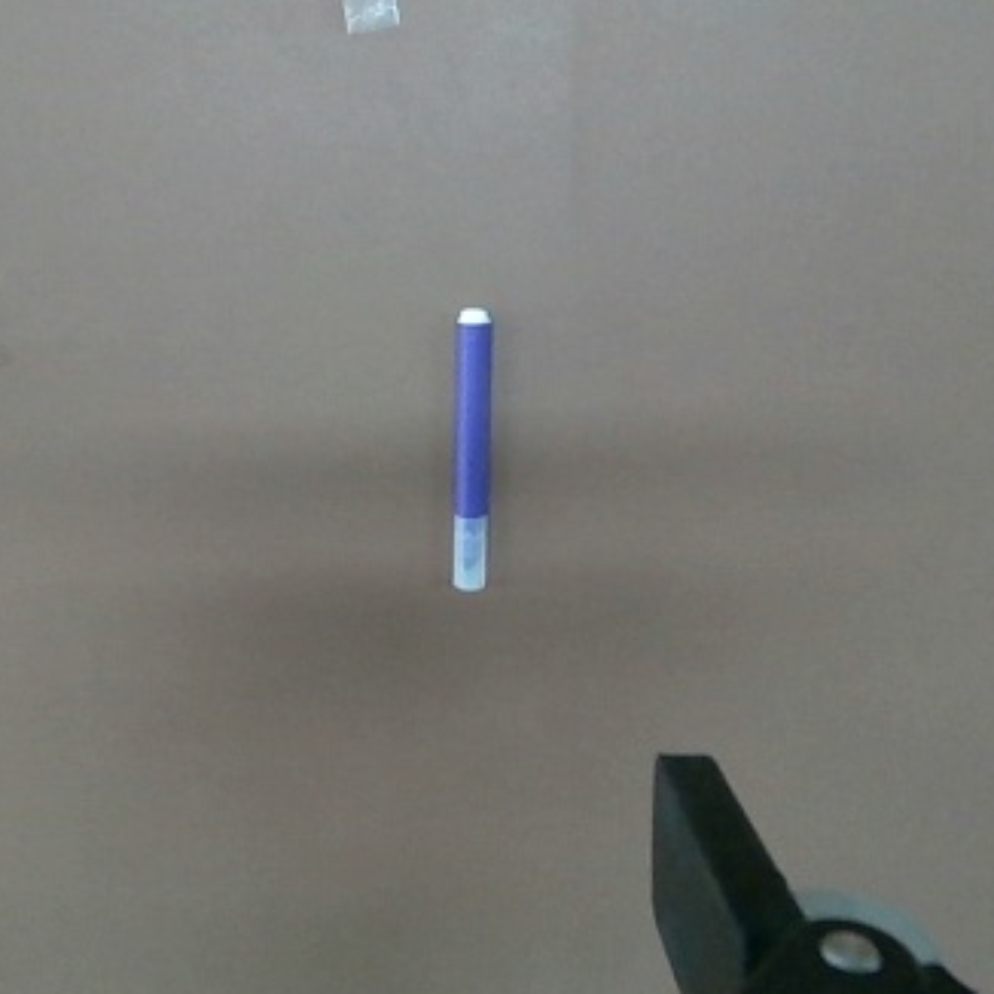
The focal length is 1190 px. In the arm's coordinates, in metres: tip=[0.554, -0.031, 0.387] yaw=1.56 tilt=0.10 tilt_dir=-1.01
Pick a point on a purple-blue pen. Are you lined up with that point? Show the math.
Purple-blue pen: pixel (477, 330)
Going straight down, the gripper lands at: (430, 349)
Gap right in the picture ~ 0.022 m
Gap up in the picture ~ 0.009 m
Picture right, in the arm's axes = (cos(yaw), sin(yaw)) = (cos(1.56), sin(1.56)) = (0.011, 1.000)
Picture up, in the arm's axes = (-sin(yaw), cos(yaw)) = (-1.000, 0.011)
Move = gap right * picture right + gap up * picture up = 0.022 * (0.011, 1.000) + 0.009 * (-1.000, 0.011) = (-0.009, 0.022) m
Goal = tip + move = (0.554, -0.031) + (-0.009, 0.022) = (0.545, -0.009) m
Distance to move = sqrt((-0.009)**2 + 0.022**2) = 0.024 m
Lined up (within 0.02 m)? 0.024 >= 0.02, so no
